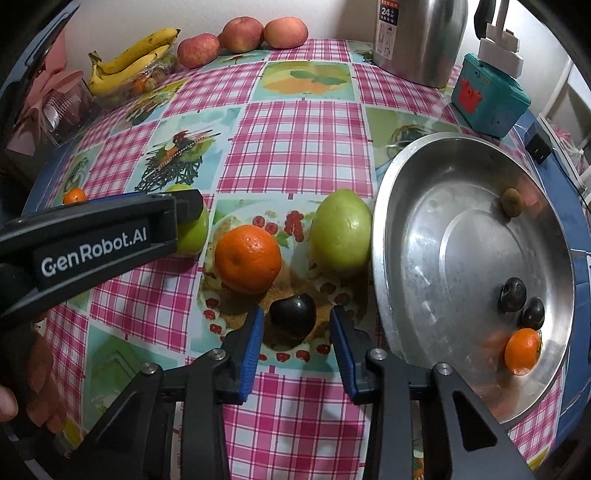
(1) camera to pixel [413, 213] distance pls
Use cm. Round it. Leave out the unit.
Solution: 15
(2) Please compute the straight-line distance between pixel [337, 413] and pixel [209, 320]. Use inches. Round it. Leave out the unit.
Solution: 4
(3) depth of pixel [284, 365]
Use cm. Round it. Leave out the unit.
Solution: 13
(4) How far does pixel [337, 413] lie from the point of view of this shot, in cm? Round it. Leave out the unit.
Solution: 11
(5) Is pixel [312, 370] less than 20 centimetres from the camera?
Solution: yep
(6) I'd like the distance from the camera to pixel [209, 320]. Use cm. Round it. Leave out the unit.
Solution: 14
